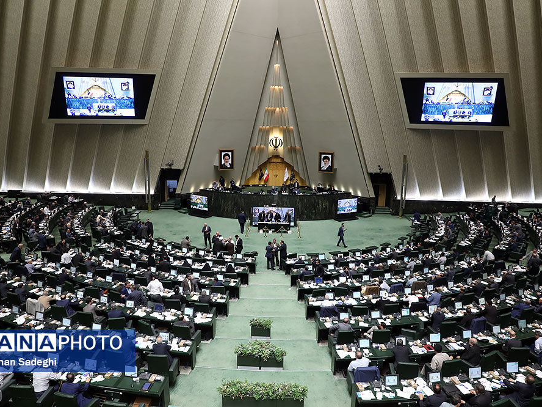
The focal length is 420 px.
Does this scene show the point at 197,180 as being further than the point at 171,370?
Yes

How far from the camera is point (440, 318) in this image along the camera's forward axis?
37.0ft

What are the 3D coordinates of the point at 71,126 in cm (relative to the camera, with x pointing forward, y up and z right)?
(3011, 552, -1428)

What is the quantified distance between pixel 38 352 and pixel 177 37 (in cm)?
2300

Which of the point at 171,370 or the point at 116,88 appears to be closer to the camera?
the point at 171,370

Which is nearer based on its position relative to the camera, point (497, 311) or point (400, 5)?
point (497, 311)

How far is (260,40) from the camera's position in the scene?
30.1 metres

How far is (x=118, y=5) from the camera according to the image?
26.1 meters

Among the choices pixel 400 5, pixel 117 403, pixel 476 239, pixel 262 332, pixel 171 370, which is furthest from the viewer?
pixel 400 5

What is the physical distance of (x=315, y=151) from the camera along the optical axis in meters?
33.8

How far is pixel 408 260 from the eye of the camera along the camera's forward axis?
1791cm

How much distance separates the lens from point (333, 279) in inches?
599

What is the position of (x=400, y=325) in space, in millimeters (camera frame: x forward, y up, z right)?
(11341, -3256, 3468)

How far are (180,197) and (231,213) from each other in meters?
5.23

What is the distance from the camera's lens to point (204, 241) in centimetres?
2277

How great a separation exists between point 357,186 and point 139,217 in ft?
53.2

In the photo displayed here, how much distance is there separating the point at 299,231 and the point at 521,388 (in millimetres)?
17255

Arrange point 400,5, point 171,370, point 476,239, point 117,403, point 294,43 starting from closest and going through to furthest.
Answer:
1. point 117,403
2. point 171,370
3. point 476,239
4. point 400,5
5. point 294,43

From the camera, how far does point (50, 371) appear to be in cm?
846

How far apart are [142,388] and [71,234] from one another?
45.7 feet

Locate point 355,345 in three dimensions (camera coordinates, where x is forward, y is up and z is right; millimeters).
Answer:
(10204, -3418, 2035)

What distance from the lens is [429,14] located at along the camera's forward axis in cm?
2544

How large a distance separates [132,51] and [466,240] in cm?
2311
